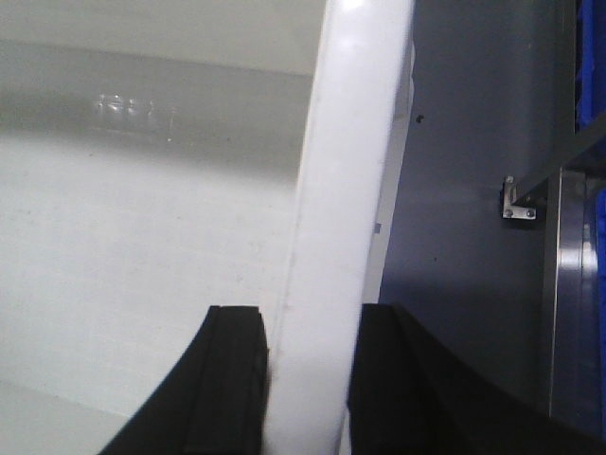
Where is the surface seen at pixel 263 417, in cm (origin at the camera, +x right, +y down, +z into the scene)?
(-0.8, 4.1, 9.3)

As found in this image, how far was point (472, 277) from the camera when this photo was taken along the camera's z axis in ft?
3.724

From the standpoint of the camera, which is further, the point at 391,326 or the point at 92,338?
the point at 92,338

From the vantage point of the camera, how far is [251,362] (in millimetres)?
90

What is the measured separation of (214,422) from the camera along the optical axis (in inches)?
2.91

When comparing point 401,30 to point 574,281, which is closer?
point 401,30

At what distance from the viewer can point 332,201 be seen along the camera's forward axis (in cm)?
9.8

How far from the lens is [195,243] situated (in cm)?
32.4

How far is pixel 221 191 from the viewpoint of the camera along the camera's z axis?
32.3 cm

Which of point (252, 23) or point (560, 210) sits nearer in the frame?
point (252, 23)

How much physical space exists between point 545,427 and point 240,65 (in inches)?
11.52

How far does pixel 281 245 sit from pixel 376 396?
0.764ft

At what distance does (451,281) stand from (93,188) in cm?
97.2

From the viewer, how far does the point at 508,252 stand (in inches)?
44.34

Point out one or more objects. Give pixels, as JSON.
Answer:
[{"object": "bracket", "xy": [519, 204]}]

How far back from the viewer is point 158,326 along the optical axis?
32.4 centimetres

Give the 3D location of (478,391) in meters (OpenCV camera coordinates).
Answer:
(0.029, 0.029, 0.077)

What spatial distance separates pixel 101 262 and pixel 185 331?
3.19 inches
